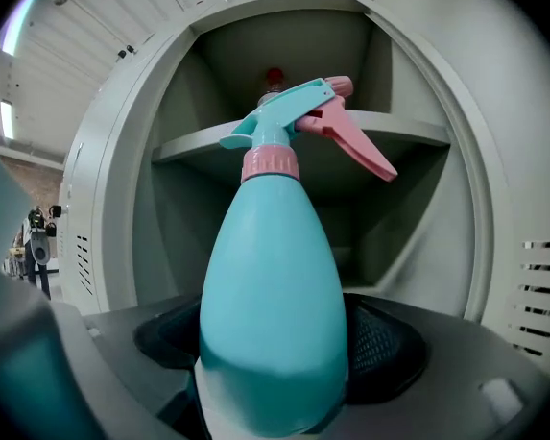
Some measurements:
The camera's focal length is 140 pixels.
The range from the camera to the bottle at pixel (275, 288) is 5.1 cm.
In this photo, of point (181, 281) and point (286, 307), the one closer to the camera is point (286, 307).
The segment joining point (372, 289) and the bottle at pixel (275, 288) has a length of 27.2 cm.
